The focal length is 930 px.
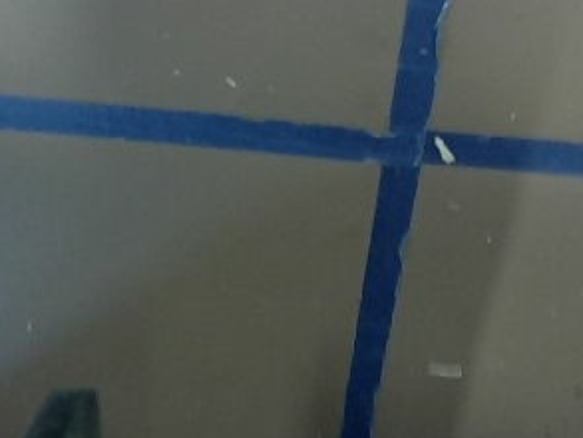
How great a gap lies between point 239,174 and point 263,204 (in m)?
0.011

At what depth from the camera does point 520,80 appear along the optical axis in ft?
0.716

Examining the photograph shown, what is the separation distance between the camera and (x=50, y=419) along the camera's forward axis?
133 mm

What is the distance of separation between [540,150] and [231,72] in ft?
0.258

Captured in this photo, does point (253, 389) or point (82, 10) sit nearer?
point (82, 10)

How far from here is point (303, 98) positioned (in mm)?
224

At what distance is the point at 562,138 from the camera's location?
22.7 centimetres

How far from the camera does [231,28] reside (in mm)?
214

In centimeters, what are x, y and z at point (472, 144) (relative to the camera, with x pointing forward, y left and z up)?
(22.9, -4.5, 1.9)

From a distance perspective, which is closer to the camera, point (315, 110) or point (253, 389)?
point (315, 110)

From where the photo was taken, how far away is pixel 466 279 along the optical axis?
0.838 ft

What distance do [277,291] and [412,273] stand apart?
3.8cm

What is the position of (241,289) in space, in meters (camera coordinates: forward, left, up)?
(0.262, 0.014, -0.020)

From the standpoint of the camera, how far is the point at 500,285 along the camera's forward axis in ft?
0.840

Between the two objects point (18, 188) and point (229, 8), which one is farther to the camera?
point (18, 188)

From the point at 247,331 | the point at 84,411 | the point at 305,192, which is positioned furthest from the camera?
the point at 247,331

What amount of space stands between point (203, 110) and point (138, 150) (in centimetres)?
2.1

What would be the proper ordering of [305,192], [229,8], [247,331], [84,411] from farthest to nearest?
1. [247,331]
2. [305,192]
3. [229,8]
4. [84,411]

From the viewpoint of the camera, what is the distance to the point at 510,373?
0.906ft

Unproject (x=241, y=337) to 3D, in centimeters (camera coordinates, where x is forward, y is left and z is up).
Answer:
(27.3, 1.4, -3.4)

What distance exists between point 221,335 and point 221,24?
98 mm

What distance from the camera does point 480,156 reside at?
231 mm

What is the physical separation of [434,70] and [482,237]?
0.052m
